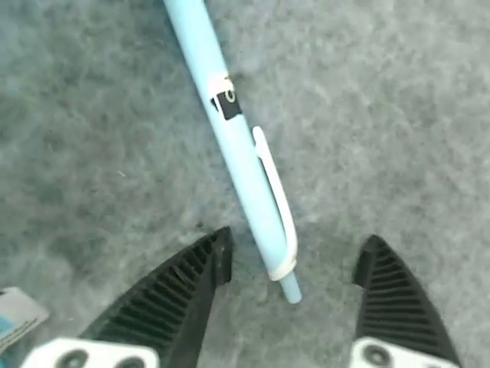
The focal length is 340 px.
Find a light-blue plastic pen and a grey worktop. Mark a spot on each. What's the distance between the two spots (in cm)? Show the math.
Light-blue plastic pen: pixel (230, 130), depth ~ 11.6 cm
Grey worktop: pixel (398, 92), depth ~ 13.3 cm
Difference in the image plane ~ 6.6 cm
Depth difference = 13.3 - 11.6 = 1.7 cm
Total distance = sqrt(difference in the image plane**2 + depth difference**2) = sqrt(6.6**2 + 1.7**2) = 6.8 cm
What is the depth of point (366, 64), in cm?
13.1
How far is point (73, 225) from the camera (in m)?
0.120
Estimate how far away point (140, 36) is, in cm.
11.7
